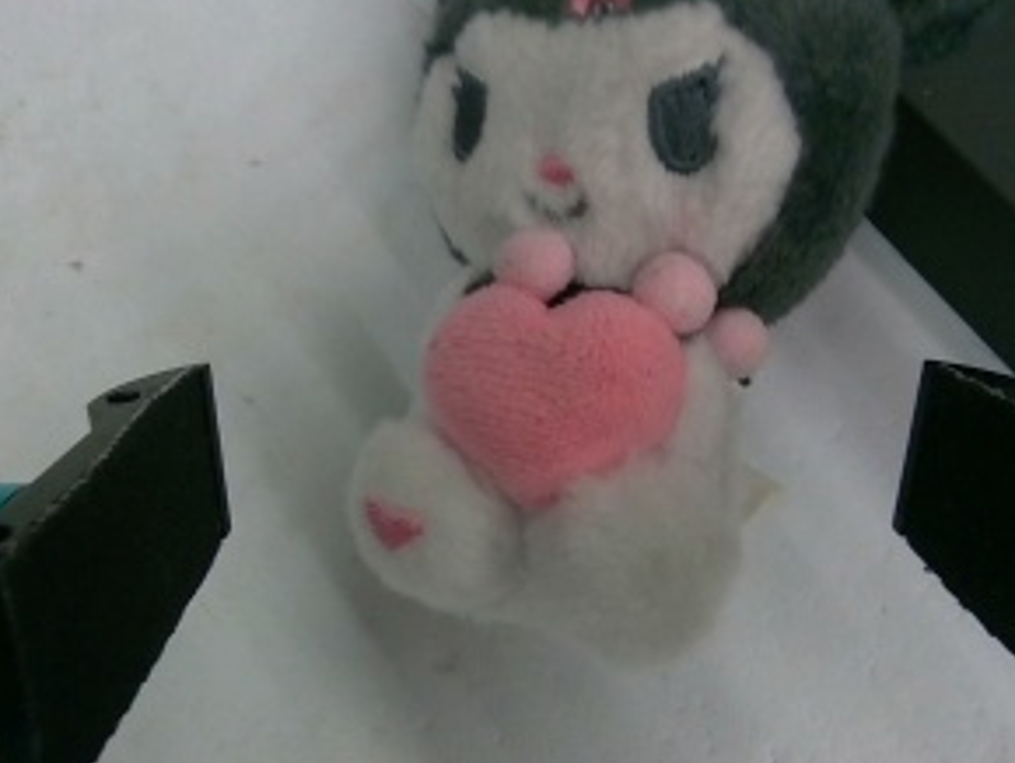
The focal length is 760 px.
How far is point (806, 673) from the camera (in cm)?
12.8
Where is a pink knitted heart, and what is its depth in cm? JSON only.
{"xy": [554, 379], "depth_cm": 8.2}
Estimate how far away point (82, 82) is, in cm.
14.7
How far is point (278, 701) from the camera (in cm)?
13.0
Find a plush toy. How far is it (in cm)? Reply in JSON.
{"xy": [656, 96], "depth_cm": 8.5}
